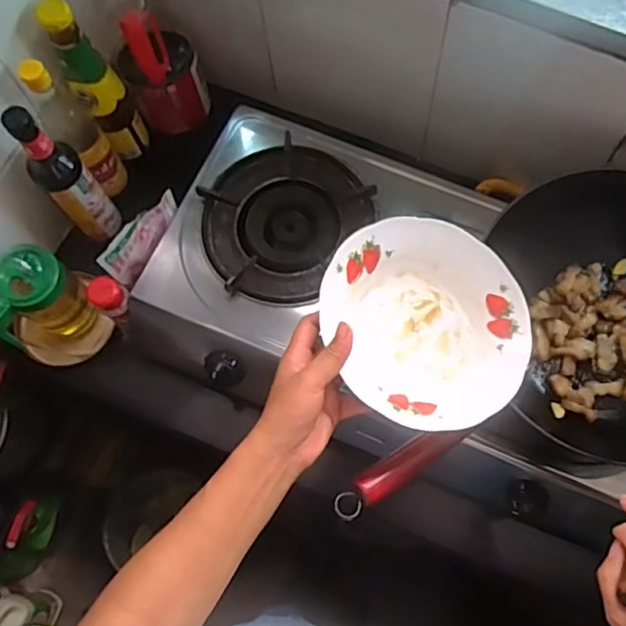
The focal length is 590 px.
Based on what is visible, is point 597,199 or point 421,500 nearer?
point 597,199

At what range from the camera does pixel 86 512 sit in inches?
59.58

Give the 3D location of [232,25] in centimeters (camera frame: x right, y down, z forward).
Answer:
(-10.9, -40.2, 90.5)

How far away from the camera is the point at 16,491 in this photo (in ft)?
4.039

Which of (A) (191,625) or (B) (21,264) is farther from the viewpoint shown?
(B) (21,264)

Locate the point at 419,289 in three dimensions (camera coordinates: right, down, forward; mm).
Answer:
(105, -20, 567)

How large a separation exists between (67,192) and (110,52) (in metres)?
0.209

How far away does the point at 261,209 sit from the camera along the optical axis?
2.781ft

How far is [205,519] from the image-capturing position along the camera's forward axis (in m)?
0.450

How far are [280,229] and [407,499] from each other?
2.054 ft

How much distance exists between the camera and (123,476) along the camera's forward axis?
136.4 centimetres

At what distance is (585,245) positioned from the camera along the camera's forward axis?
0.728m

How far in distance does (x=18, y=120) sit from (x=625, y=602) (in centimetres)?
78.6

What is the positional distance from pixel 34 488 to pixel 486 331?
111.5 centimetres

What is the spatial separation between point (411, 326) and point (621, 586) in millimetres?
276

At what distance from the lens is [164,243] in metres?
0.837

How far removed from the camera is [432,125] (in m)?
0.894

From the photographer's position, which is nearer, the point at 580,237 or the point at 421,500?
the point at 580,237

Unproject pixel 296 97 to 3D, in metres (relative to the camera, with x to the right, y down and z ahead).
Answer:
(-0.021, -0.336, 0.989)

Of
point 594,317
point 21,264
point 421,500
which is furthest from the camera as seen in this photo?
point 421,500

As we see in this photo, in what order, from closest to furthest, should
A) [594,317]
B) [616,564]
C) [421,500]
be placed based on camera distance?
1. [616,564]
2. [594,317]
3. [421,500]

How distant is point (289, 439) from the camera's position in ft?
1.515

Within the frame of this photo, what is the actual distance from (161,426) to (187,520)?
0.952 metres
